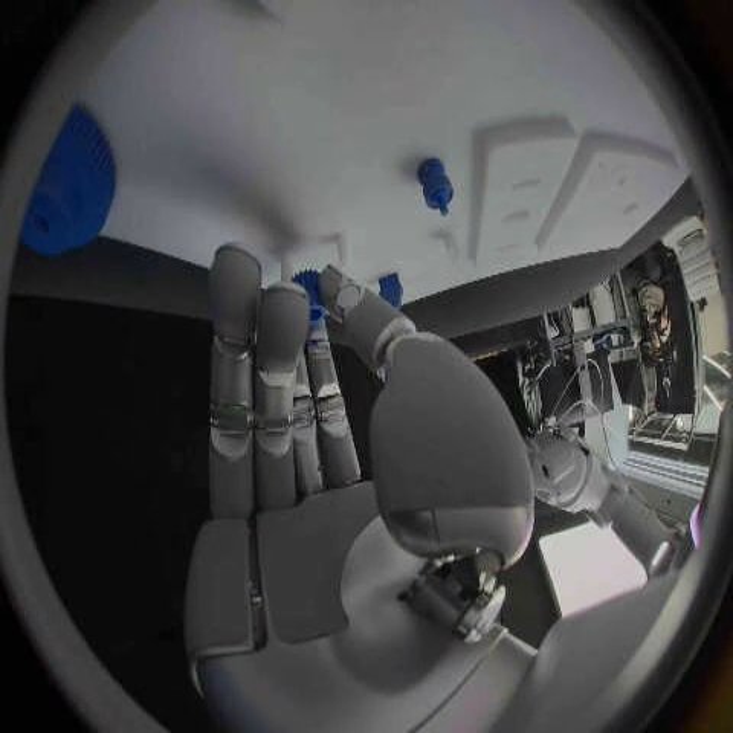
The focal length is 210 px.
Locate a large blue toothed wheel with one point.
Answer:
(69, 182)

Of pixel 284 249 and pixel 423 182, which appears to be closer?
pixel 423 182

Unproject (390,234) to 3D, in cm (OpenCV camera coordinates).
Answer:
(1.9, -6.8, 12.3)

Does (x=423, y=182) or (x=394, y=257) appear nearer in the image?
(x=423, y=182)

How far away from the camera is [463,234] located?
12.7 centimetres

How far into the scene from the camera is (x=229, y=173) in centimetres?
6.0

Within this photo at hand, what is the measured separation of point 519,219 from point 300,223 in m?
0.141

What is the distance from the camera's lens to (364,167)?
75 mm

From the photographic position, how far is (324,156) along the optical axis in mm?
67

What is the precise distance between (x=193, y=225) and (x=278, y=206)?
0.046m

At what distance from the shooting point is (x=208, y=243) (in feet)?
0.295

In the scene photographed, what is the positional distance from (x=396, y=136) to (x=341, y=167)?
0.026 meters

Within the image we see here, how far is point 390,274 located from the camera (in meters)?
0.174

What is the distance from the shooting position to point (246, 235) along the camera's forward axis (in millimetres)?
96

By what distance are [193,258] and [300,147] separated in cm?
8.7

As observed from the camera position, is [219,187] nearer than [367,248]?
Yes

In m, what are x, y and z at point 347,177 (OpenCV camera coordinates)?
(-0.006, -0.069, 0.079)

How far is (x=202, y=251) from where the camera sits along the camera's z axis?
0.305 feet
